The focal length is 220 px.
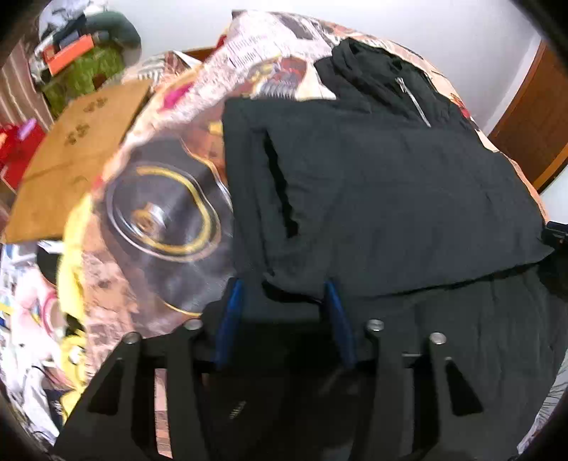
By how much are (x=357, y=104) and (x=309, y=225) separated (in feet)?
0.676

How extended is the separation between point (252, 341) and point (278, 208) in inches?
3.41

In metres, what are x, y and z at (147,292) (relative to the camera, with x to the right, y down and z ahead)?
(-0.090, 0.041, 0.119)

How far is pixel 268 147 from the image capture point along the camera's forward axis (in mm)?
168

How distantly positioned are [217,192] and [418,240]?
0.156 meters

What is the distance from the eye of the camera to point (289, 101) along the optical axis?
20.5cm

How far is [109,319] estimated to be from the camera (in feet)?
0.381

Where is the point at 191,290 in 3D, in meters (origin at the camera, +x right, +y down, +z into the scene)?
(-0.061, 0.039, 0.130)

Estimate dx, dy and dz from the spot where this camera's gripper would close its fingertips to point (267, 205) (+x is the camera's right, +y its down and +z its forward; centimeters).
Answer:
(-1.1, -5.1, 1.5)

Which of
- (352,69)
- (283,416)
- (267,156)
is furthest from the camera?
(352,69)

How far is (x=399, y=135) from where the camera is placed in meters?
0.195

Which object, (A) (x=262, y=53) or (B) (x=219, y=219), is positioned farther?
(A) (x=262, y=53)

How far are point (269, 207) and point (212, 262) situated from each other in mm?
54

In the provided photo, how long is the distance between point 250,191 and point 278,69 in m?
0.296

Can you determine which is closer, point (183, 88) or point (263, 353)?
point (263, 353)

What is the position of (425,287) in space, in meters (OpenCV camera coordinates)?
(0.100, 0.041, 0.128)

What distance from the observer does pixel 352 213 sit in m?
0.147

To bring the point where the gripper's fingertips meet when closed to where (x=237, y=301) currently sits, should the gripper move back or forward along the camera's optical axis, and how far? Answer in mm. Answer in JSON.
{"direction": "back", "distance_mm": 33}

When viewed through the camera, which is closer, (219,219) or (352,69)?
(219,219)

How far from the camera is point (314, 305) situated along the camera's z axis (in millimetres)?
122

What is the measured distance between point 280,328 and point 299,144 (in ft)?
0.445

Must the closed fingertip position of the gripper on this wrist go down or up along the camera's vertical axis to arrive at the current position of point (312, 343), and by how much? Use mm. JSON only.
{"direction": "down", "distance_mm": 30}

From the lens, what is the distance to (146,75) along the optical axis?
50.5 centimetres

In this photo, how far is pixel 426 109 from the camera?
231 mm

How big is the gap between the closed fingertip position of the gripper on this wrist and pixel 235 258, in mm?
36

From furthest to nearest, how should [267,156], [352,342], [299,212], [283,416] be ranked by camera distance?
[267,156] → [299,212] → [283,416] → [352,342]

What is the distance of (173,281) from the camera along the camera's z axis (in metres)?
0.127
